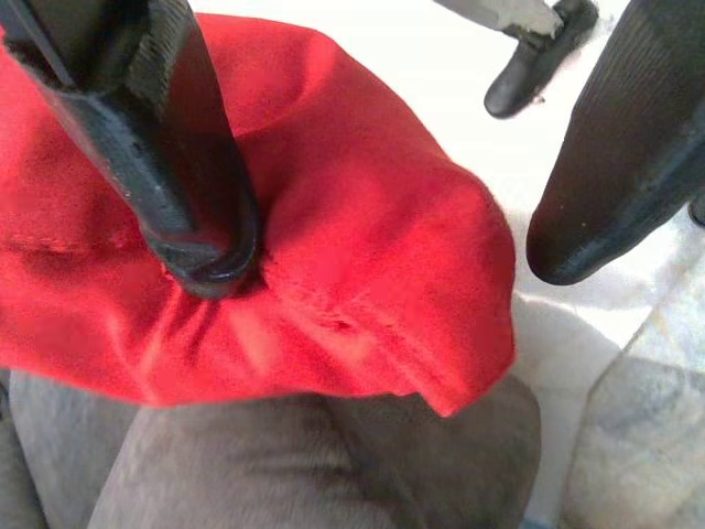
**Question:** Between the spot at column 308, row 486 and the spot at column 163, row 337, which is at greater depth? Reply in plain English.
**Answer:** Checking the spot at column 308, row 486 against the spot at column 163, row 337, the farther from the camera turns out to be the spot at column 308, row 486.

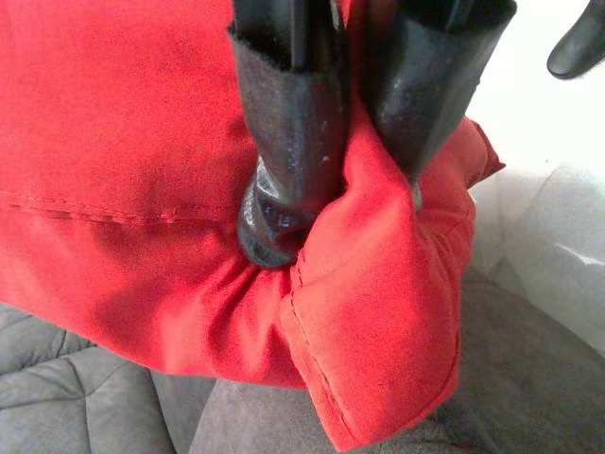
**Question:** Between the spot at column 508, row 403 and the spot at column 126, row 194, which is at greater depth? Reply in plain English.
**Answer:** Checking the spot at column 508, row 403 against the spot at column 126, row 194, the farther from the camera turns out to be the spot at column 508, row 403.

